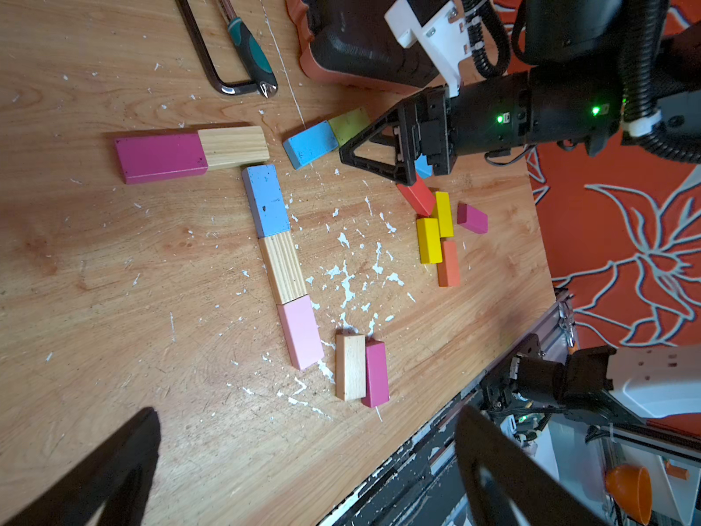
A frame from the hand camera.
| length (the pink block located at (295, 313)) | 2.3 in |
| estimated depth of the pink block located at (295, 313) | 10.8 in |
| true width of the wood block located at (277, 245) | 1.2 in |
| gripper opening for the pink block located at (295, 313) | 1.3 in |
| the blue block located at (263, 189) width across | 1.2 in |
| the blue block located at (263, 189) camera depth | 10.6 in |
